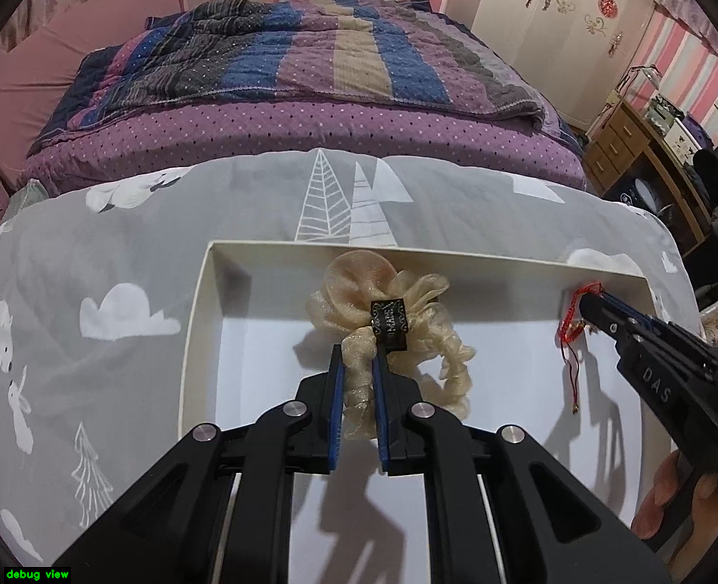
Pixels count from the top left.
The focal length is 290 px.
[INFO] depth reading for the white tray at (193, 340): 10.4cm
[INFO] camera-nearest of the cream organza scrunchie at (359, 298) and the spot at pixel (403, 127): The cream organza scrunchie at (359, 298)
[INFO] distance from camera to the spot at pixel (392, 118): 66.6cm
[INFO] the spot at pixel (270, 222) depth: 16.7cm
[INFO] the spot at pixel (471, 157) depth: 72.2cm
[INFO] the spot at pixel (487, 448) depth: 6.5cm
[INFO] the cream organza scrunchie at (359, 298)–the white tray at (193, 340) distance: 7.4cm
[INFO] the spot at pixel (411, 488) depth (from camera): 11.9cm
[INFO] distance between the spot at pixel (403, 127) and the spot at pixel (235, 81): 48.6cm
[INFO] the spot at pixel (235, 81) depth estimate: 60.2cm
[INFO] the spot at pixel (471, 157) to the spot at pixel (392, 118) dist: 25.0cm
